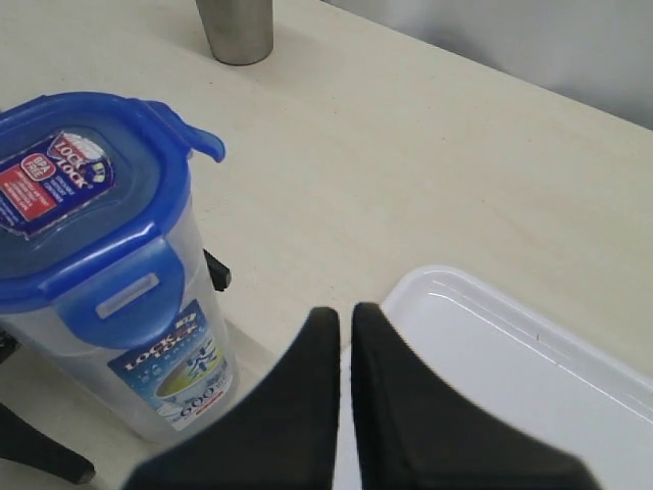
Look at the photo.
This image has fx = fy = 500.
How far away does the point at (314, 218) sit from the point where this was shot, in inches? approx. 15.1 in
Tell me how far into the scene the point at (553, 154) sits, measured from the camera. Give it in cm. approx. 43.4 cm
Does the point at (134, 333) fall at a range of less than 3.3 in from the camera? no
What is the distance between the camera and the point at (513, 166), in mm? approx. 424 mm
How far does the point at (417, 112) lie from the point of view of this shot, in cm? approx. 47.0 cm
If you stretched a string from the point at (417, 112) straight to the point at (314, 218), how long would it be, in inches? approx. 6.4 in
